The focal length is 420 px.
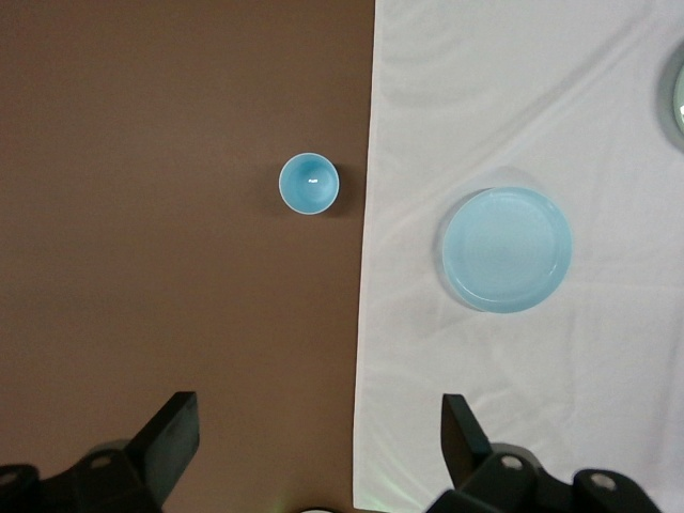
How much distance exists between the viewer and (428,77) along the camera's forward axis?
22.53 inches

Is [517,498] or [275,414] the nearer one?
[517,498]

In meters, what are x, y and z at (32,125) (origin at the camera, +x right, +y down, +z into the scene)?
(-0.461, -0.200, 0.605)

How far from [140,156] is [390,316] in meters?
0.44

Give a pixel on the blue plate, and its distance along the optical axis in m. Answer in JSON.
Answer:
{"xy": [508, 248], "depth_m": 0.602}

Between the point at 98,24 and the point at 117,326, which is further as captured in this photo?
the point at 117,326

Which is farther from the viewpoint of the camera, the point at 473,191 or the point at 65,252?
the point at 65,252

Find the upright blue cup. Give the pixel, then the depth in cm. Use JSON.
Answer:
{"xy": [308, 182], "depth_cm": 59.9}

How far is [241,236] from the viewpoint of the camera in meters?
0.62

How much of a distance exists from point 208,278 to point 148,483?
1.779ft

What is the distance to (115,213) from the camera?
62.2 cm

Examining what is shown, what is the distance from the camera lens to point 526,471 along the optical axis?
0.330 ft

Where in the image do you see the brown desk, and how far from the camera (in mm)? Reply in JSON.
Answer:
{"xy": [160, 213], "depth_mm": 620}

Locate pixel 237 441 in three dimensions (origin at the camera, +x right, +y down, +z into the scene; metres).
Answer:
(-0.177, 0.298, 0.678)

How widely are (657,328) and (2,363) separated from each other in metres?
1.03

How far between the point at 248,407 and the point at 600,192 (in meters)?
0.62

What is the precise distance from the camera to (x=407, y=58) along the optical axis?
1.868 ft

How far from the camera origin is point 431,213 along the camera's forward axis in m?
0.60

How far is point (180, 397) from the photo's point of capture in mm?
143

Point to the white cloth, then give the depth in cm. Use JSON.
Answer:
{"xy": [512, 84], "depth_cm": 56.9}

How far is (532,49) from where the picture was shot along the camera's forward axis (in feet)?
1.84
